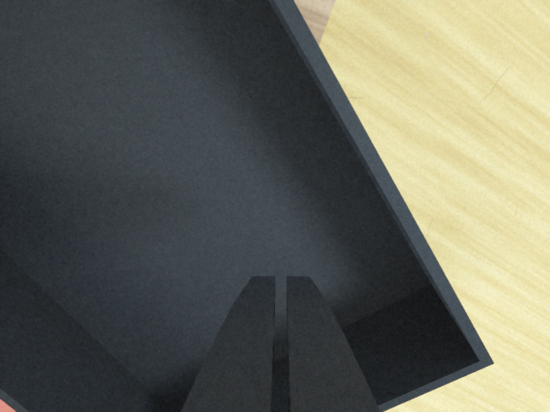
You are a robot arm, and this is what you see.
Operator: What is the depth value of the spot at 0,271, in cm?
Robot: 19.6 centimetres
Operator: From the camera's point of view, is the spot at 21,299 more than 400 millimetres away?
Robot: nope
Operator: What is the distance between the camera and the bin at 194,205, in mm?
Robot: 195 millimetres
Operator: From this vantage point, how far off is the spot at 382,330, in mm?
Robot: 208 millimetres
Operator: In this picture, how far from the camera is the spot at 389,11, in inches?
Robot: 6.5 inches
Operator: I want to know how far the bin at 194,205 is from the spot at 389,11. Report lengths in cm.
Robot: 12.0 centimetres
